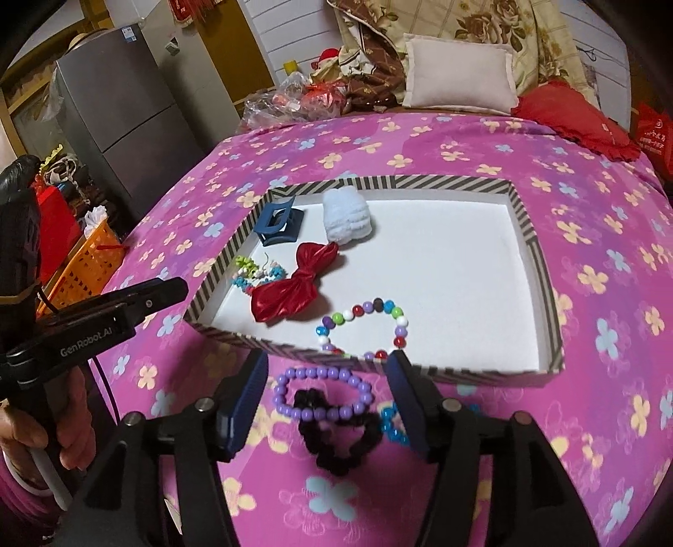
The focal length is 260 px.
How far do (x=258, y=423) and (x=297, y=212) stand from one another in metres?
0.261

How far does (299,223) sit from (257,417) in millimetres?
238

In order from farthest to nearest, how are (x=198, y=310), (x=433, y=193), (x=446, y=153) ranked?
(x=446, y=153) > (x=433, y=193) > (x=198, y=310)

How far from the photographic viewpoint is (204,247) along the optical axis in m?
0.386

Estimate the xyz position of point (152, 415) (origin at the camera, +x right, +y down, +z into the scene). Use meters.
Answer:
(-0.192, 0.142, 0.214)

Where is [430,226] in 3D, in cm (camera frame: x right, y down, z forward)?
(11.6, -6.8, 26.1)

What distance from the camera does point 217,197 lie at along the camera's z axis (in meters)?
0.512

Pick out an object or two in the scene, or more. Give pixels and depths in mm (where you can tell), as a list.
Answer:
- flower-bead bracelet [255,273]
- pale blue fluffy clip [347,219]: 251 mm
- grey fridge [122,109]
- multicolour bead bracelet [364,326]
- red bow [295,288]: 236 mm
- orange basket [86,263]

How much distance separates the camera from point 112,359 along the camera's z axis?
293mm

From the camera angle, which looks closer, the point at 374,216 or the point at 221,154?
the point at 374,216

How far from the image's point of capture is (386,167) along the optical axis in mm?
374

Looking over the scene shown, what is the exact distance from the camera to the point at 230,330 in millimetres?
254

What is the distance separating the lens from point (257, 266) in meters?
0.302

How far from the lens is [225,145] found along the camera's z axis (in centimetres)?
74.9

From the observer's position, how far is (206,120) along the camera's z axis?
1.356 metres

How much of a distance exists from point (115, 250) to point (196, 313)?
1.534 ft

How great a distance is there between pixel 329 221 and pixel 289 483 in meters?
0.238

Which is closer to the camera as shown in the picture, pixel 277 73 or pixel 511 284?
pixel 511 284
